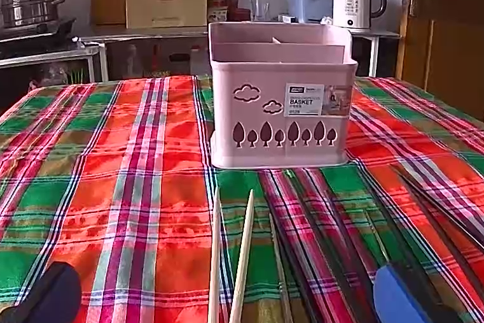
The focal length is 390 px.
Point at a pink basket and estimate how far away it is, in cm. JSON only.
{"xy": [281, 97], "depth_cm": 37.8}
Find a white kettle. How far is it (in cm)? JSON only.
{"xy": [358, 0], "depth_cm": 129.6}
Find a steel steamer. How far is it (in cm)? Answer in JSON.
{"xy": [28, 0], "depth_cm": 125.3}
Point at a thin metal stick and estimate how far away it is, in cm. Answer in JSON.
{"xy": [288, 316], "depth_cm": 22.1}
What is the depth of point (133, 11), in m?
1.38
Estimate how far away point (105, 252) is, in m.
0.27
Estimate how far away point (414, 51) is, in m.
1.43
